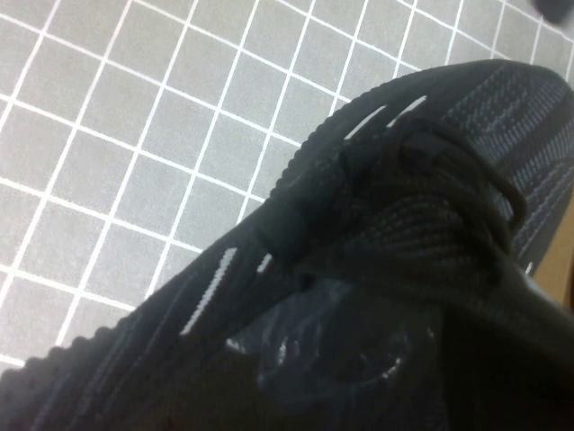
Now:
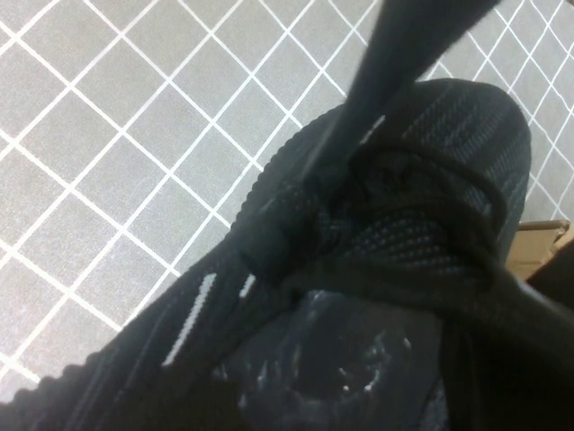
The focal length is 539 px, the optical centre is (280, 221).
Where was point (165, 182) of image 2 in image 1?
[193, 182]
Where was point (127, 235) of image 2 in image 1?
[175, 243]
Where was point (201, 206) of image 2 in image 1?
[235, 193]
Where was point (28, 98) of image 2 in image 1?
[43, 151]
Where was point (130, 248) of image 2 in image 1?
[183, 255]
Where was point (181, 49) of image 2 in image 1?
[164, 51]
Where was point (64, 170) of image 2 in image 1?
[98, 204]
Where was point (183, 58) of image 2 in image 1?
[169, 58]
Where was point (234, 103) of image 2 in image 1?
[232, 83]
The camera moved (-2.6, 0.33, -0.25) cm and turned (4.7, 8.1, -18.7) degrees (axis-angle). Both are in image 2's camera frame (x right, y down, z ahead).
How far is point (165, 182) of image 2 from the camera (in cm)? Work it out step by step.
Match in image 1: (193, 182)
Lens distortion: small
Without the rotation = (193, 182) rotated by (-4.7, -8.1, 18.7) degrees = (125, 186)
Parallax in x = 125 - 165 = -40 px
Pixels from centre = 125 - 280 = -155 px
Depth = (focal length * move right - pixels from centre * move ahead) / parallax = (539 * (-2.6) - (-155) * (-0.25)) / (-40) = (-1401.4 - 38.75) / (-40) = -1440.15 / (-40) = 36.0 cm
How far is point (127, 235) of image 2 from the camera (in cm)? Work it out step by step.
Match in image 1: (175, 243)
Lens distortion: small
Without the rotation = (175, 243) rotated by (-4.7, -8.1, 18.7) degrees = (85, 239)
Parallax in x = 85 - 127 = -42 px
Pixels from centre = 85 - 280 = -195 px
Depth = (focal length * move right - pixels from centre * move ahead) / parallax = (539 * (-2.6) - (-195) * (-0.25)) / (-42) = (-1401.4 - 48.75) / (-42) = -1450.15 / (-42) = 34.5 cm
